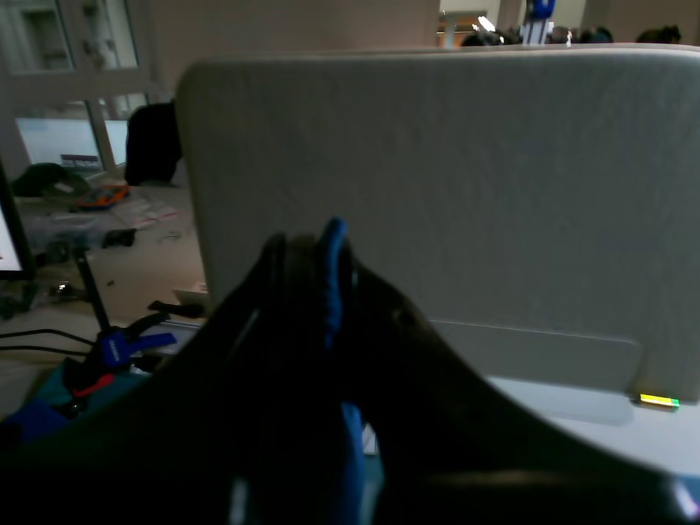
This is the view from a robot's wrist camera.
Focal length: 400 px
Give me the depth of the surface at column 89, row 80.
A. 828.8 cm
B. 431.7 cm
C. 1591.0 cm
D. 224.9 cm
D
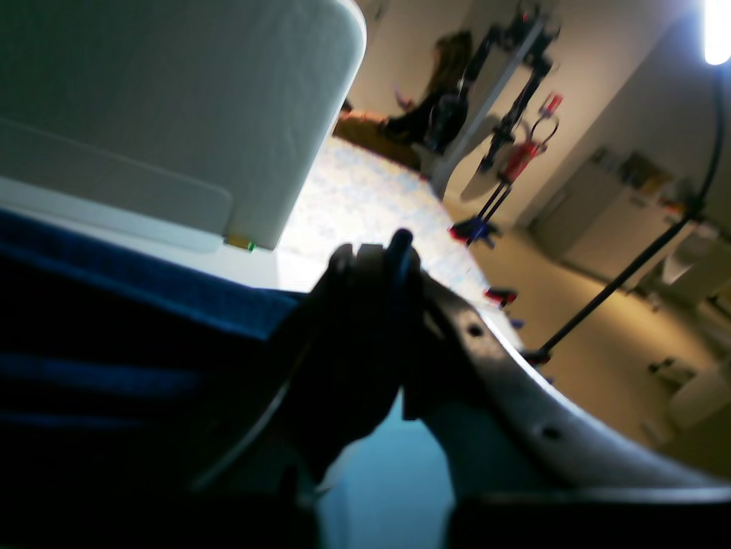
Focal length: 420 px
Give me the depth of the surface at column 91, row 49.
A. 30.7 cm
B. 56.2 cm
B
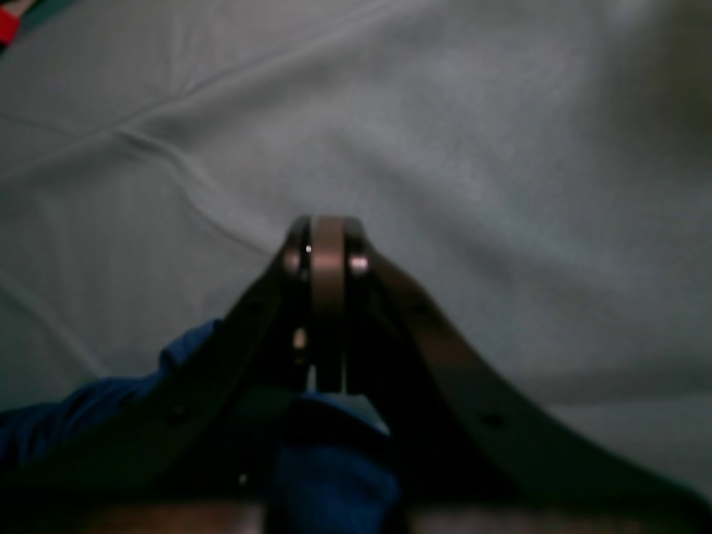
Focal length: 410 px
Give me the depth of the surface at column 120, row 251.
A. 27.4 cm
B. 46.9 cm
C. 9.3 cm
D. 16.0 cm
A
